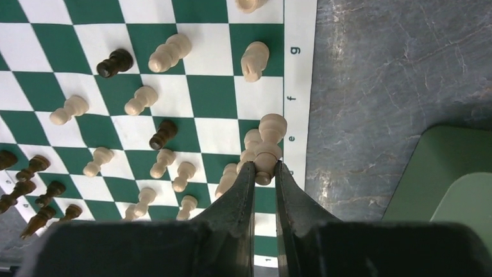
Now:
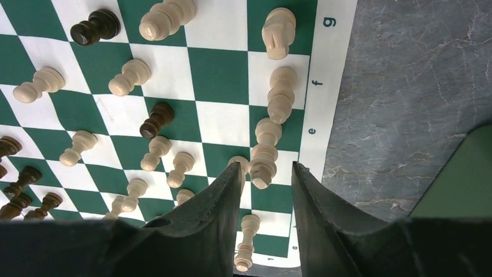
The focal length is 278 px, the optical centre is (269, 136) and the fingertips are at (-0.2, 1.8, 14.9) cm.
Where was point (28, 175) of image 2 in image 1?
[55, 188]
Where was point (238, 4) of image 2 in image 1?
[224, 40]
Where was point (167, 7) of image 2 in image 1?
[169, 46]
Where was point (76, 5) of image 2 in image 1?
[100, 47]
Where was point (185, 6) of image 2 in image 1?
[183, 44]
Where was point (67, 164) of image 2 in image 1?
[89, 175]
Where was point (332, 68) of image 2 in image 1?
[302, 86]
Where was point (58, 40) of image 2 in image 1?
[84, 74]
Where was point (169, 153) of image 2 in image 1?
[174, 163]
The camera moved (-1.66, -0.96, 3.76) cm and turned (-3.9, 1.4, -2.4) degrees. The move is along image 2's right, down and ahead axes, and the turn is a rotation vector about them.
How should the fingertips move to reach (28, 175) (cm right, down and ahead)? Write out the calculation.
Match in image 1: (55, 188)
Lens distortion: small
With the camera's turn undone = (55, 188) rotated by (3.9, -1.4, 2.4) degrees = (44, 160)
Disparity in x = 44 - 28 = 16 px
Pixels from centre = 44 - 269 = -225 px
Depth = (focal length * move right - pixels from centre * move ahead) / disparity = (278 * (-1.66) - (-225) * 3.76) / 16 = (-461.48 - (-846)) / 16 = 384.52 / 16 = 24.0 cm
Right of the camera ≈ -21.1 cm
Down from the camera ≈ 3.4 cm
From the fingertips = (right, down, depth) - fingertips = (-21.1, 3.4, 24.0) - (-0.2, 1.8, 14.9) = (-20.9, 1.6, 9.1) cm
Would closing now pinch that exact spot? no
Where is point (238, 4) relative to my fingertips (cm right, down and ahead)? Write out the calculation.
Match in image 1: (224, 40)
Lens distortion: small
With the camera's turn undone = (224, 40) rotated by (3.9, -1.4, 2.4) degrees = (220, 16)
Disparity in x = 220 - 238 = -18 px
Pixels from centre = 220 - 269 = -49 px
Depth = (focal length * move right - pixels from centre * move ahead) / disparity = (278 * (-1.66) - (-49) * 3.76) / (-18) = (-461.48 - (-184.24)) / (-18) = -277.24 / (-18) = 15.4 cm
Right of the camera = (x - centre x) * depth / focal length = (238 - 269) * 15.4 / 278 = -1.7 cm
Down from the camera = (y - centre y) * depth / focal length = (4 - 136) * 15.4 / 278 = -7.3 cm
From the fingertips = (right, down, depth) - fingertips = (-1.7, -7.3, 15.4) - (-0.2, 1.8, 14.9) = (-1.5, -9.1, 0.5) cm
Would closing now pinch that exact spot? no
